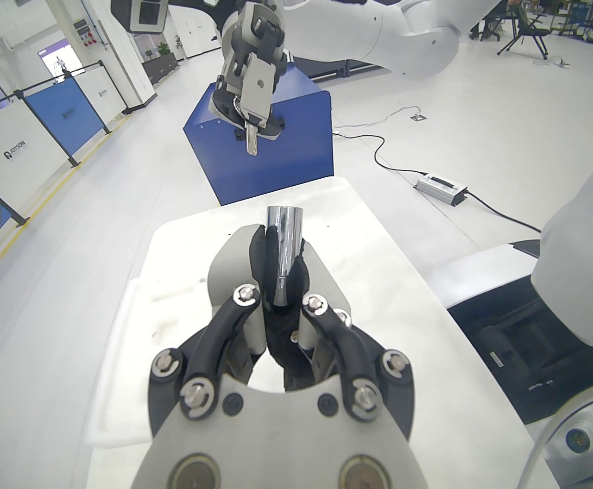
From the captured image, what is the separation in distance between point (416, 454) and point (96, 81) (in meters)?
6.407

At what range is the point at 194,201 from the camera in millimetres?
1871

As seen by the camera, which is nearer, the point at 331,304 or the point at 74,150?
the point at 331,304

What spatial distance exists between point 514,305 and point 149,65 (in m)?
8.034

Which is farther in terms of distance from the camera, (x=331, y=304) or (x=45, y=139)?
(x=45, y=139)

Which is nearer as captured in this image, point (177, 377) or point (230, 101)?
point (177, 377)

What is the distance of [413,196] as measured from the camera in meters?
1.431

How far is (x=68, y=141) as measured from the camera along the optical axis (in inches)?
127.50

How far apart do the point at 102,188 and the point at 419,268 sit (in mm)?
3184

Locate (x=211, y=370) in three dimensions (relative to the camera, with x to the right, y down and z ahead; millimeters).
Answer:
(-21, 36, 65)

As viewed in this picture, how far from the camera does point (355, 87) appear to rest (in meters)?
3.103

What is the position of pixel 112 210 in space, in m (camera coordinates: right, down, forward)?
(-1.638, -0.361, 2.060)

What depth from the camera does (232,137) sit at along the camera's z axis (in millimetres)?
613

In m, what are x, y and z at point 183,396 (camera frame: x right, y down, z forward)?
(-0.027, 0.040, 0.058)

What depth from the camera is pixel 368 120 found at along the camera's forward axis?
7.610 ft

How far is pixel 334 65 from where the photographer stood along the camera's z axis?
11.205ft

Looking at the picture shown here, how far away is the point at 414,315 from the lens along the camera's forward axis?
1.165 ft

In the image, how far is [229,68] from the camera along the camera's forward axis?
7.33 inches

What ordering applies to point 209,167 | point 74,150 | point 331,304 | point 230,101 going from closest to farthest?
point 331,304 → point 230,101 → point 209,167 → point 74,150

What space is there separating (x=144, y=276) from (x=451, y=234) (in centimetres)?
141.4

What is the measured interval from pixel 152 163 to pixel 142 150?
0.661 metres

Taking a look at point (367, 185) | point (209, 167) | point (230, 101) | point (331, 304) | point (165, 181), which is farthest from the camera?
point (165, 181)

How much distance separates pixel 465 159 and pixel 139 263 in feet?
8.056
